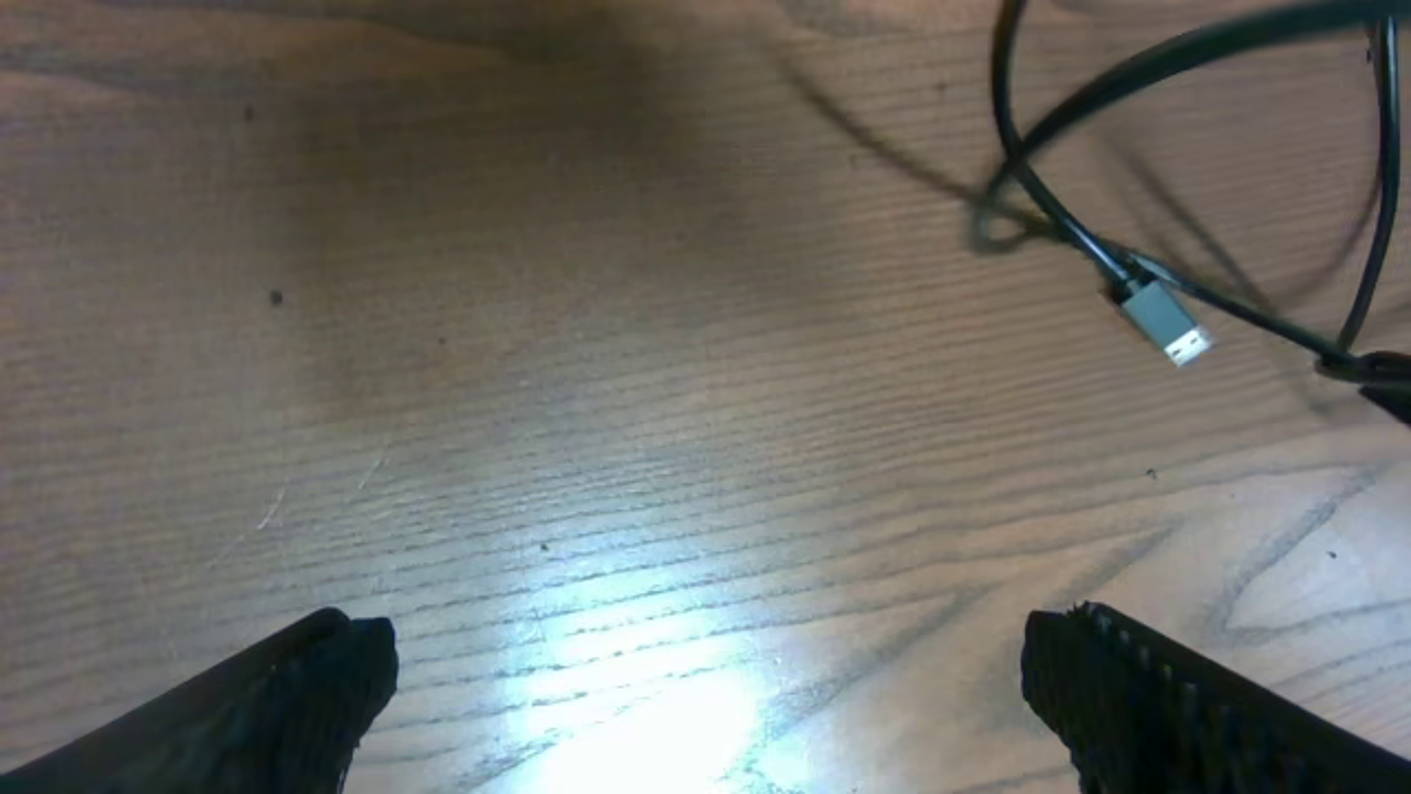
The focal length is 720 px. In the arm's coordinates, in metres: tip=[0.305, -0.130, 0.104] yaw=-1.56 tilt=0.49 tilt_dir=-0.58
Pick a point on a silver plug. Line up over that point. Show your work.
Silver plug: at (1171, 331)
Spot straight below the gripper: (595, 494)
Gap right in the image: about 0.202 m
Gap up in the image: about 0.050 m
Image right, in the arm's axes = (cos(yaw), sin(yaw)) = (cos(-1.56), sin(-1.56)) = (0.011, -1.000)
Image up, in the arm's axes = (-sin(yaw), cos(yaw)) = (1.000, 0.011)
Move = gap right * image right + gap up * image up = 0.202 * (0.011, -1.000) + 0.050 * (1.000, 0.011) = (0.052, -0.201) m
New position = tip + move = (0.305, -0.130) + (0.052, -0.201) = (0.357, -0.331) m
Length of the move = sqrt(0.052^2 + (-0.201)^2) = 0.208 m
Lined up before the move (within 0.02 m)? 0.208 >= 0.02, so no
